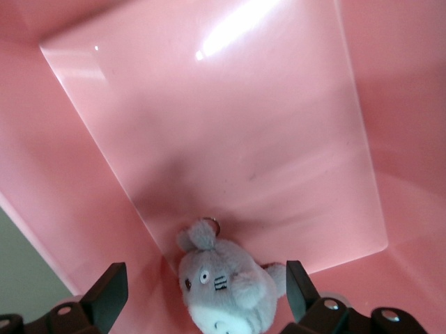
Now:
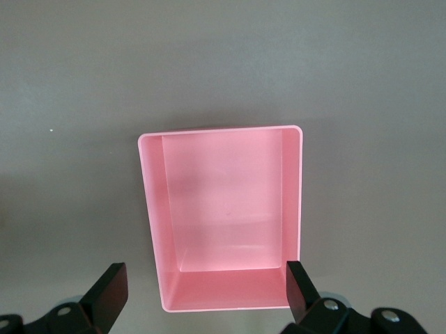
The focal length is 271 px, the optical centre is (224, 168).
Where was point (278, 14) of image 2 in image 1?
out of view
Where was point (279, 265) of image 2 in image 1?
[386, 243]
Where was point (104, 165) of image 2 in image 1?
out of view
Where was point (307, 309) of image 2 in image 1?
on the gripper
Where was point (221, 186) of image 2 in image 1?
[215, 122]
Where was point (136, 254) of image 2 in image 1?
hidden
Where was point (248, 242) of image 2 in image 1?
[311, 220]
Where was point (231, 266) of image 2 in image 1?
hidden
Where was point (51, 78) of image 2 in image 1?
out of view
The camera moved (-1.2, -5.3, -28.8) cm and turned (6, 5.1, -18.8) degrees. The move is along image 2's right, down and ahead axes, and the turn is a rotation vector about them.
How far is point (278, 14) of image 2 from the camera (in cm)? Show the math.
In image 1: out of view, so can't triangulate
Estimated depth ≈ 43.1 cm
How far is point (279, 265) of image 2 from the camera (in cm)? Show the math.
In image 1: (386, 243)
Lens distortion: small
Corrected for the turn = (386, 243) rotated by (-6, -5.1, 18.8) degrees = (325, 315)
Shift in y = 315 − 265 = 50 px
Pixels from centre = 315 − 168 = 147 px
Depth = (focal length × move down − pixels from centre × move ahead) / shift = (271 × (-5.3) − 147 × (-28.8)) / 50 = (-1436.3 − (-4233.6)) / 50 = 2797.3 / 50 = 55.9 cm
